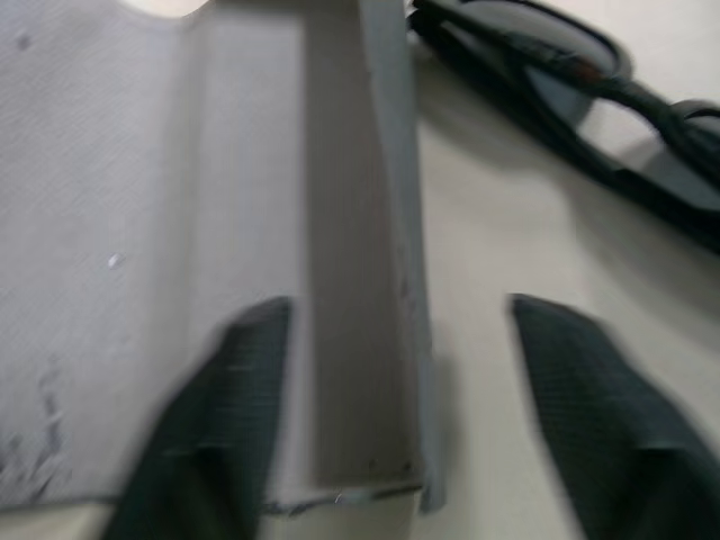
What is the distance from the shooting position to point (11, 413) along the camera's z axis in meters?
0.10

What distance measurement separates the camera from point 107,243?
116 mm

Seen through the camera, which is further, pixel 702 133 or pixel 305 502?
pixel 702 133

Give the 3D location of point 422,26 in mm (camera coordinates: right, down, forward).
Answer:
(20, -82, 146)

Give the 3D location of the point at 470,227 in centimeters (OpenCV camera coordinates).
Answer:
(3.0, -1.3, 12.2)

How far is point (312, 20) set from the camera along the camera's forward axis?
0.476 ft

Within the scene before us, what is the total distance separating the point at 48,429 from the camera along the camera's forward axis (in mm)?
102

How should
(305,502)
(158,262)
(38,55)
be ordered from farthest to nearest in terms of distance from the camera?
(38,55) > (158,262) > (305,502)

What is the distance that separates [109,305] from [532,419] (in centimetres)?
10.6

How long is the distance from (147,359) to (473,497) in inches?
3.17

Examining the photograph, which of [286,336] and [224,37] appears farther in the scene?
[224,37]

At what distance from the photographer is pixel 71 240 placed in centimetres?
11.7

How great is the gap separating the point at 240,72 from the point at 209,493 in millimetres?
118

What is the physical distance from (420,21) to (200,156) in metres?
0.09

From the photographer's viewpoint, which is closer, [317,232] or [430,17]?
[317,232]

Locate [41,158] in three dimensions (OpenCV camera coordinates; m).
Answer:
(-0.092, -0.033, 0.126)

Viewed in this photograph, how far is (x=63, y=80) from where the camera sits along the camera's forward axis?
0.441 ft

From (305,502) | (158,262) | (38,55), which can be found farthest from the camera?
(38,55)

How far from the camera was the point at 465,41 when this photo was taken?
0.464 ft

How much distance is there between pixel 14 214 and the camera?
0.395 feet

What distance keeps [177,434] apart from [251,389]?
0.01m

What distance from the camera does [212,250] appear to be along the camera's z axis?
0.12 m
